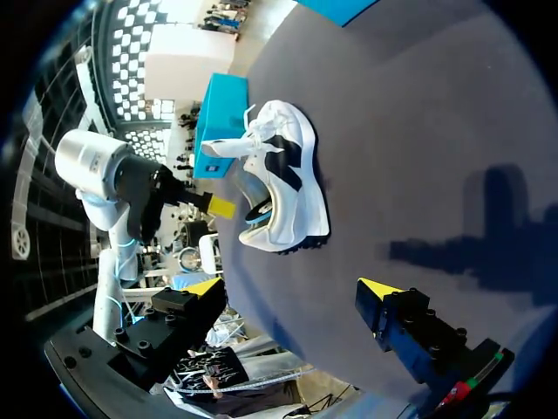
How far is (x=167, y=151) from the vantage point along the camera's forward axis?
18.246 ft

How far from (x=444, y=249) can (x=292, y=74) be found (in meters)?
0.427

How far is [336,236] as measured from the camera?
0.262m

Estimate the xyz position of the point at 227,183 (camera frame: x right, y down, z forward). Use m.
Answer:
(-0.264, -0.129, 0.731)

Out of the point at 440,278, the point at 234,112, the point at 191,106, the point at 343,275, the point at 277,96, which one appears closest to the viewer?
the point at 440,278

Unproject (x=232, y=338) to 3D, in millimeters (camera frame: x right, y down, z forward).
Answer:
(-1284, 2709, 3210)

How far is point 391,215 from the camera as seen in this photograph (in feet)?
0.619

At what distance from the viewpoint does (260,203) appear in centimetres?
27.5

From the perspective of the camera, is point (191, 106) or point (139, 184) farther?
point (191, 106)

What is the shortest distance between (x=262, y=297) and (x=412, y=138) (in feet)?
1.714

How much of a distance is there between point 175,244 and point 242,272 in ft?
10.258

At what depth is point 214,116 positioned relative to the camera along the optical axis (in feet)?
1.519

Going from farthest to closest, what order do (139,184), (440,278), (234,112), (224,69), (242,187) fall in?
(224,69) → (234,112) → (242,187) → (139,184) → (440,278)

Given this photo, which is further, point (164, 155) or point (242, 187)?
point (164, 155)

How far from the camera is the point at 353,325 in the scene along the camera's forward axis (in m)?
0.233

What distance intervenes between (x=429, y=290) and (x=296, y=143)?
0.272 meters

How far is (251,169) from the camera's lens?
240 mm

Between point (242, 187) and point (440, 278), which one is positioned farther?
point (242, 187)

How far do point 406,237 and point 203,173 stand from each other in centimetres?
76.3

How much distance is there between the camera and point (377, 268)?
0.206 m

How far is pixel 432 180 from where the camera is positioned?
0.474 ft

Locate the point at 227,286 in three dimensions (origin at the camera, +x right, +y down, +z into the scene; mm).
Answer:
(-333, 382, 878)

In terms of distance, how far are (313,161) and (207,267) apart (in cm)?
193.1
